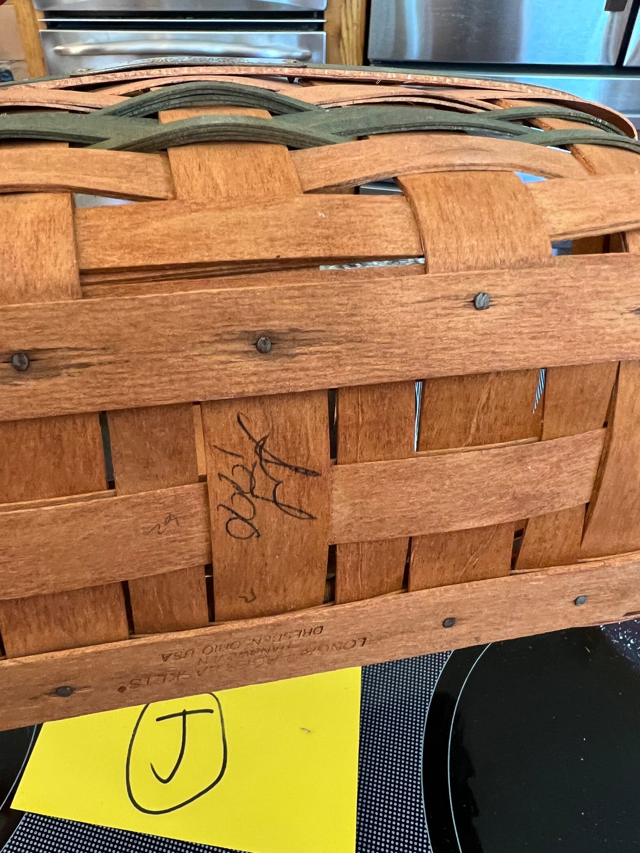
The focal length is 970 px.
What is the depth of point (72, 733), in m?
1.135
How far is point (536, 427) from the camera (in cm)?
93.2
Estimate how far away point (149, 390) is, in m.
0.805
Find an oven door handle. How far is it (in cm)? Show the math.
Position in the image: (179, 49)
Edges: (54, 49), (310, 52)
Size in pixels = √((310 − 54)² + (52 − 49)²) = 256 px
Real size ≈ 60.0 cm
Depth = focal length × real size ÷ size in pixels = 970 × 60.0 ÷ 256 = 227.3 cm
